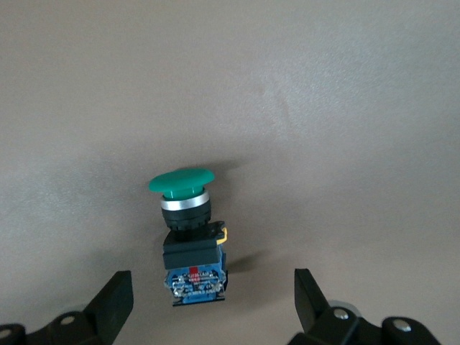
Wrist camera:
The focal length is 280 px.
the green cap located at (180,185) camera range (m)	0.16
